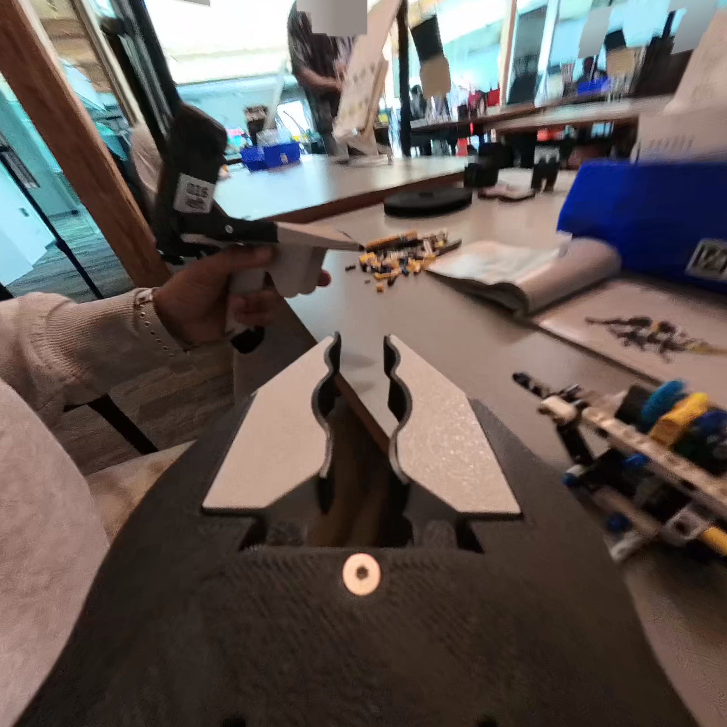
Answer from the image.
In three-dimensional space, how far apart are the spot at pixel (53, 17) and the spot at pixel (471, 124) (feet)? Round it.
21
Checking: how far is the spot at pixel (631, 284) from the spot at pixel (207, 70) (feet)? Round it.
21
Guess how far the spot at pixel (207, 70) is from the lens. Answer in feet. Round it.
15
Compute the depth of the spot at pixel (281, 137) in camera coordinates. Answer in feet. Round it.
6
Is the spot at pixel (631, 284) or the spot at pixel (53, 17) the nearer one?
spot at pixel (631, 284)
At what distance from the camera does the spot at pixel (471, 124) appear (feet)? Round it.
7
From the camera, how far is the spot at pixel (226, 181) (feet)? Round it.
5
